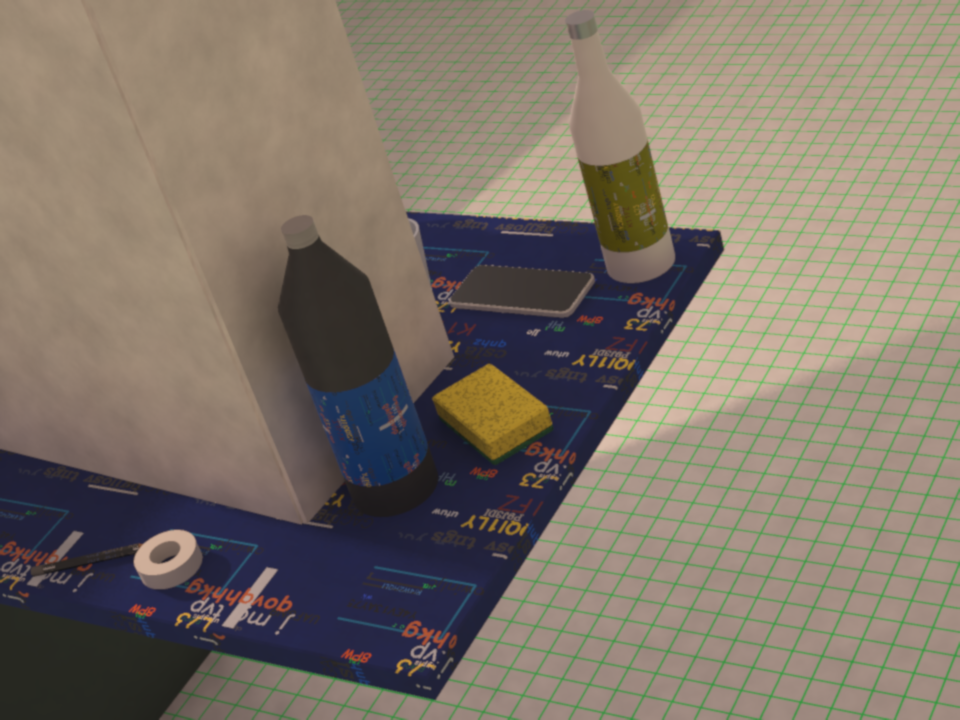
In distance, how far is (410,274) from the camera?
6.098 ft

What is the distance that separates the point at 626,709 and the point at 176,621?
98.9 cm

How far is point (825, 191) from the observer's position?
345.7 cm

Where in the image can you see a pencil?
(85,560)

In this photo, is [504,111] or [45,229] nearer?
[45,229]

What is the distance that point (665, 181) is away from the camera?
363.6 centimetres

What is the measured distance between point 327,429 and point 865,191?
76.87 inches

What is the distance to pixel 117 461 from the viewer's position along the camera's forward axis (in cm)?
190.1

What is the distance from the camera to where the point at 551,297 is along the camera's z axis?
1.97 metres

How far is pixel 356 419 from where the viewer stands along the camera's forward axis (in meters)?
1.69

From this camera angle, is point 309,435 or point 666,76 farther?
point 666,76

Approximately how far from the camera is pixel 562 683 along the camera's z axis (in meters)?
2.61

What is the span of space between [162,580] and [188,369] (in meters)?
0.21

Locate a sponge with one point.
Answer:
[493, 414]

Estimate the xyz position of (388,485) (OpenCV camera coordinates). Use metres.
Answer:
(-0.087, 0.119, 1.732)

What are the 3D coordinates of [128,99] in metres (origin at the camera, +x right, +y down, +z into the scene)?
(-0.292, -0.216, 1.512)

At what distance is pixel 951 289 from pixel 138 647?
1.48 meters

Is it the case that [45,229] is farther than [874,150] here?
No

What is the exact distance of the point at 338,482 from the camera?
181.0 cm
